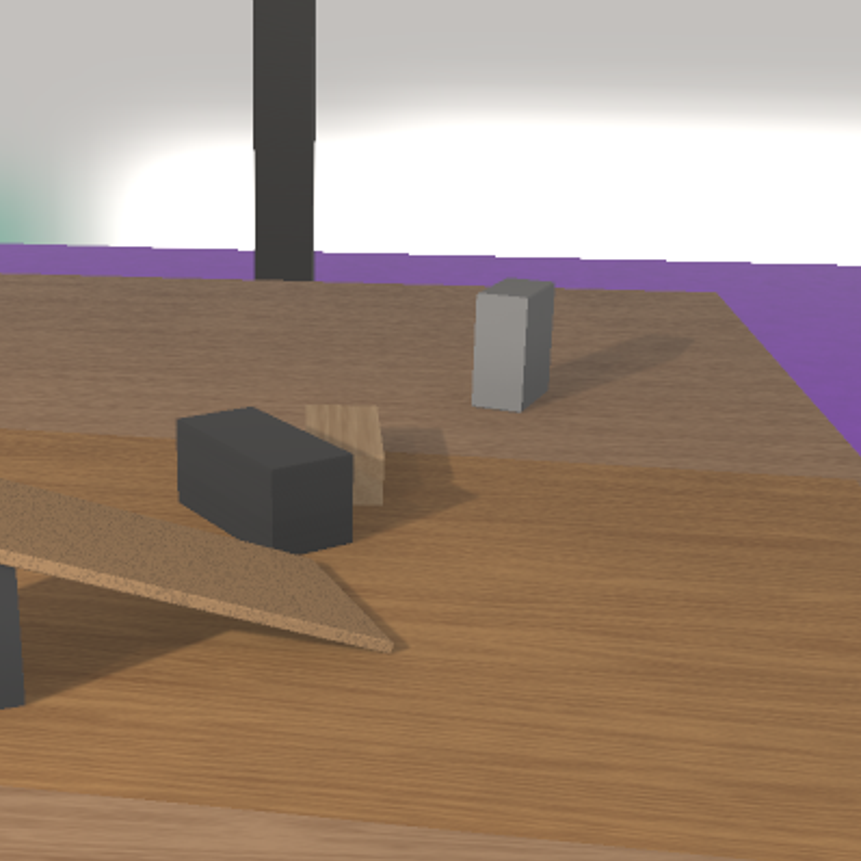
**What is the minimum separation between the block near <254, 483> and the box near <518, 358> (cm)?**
16

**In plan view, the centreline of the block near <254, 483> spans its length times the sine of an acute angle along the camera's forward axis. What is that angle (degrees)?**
53

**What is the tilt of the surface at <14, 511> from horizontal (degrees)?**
22

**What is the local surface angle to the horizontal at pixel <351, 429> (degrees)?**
0

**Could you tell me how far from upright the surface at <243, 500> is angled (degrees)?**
0

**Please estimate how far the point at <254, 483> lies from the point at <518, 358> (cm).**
22

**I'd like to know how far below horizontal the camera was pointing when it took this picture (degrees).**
17

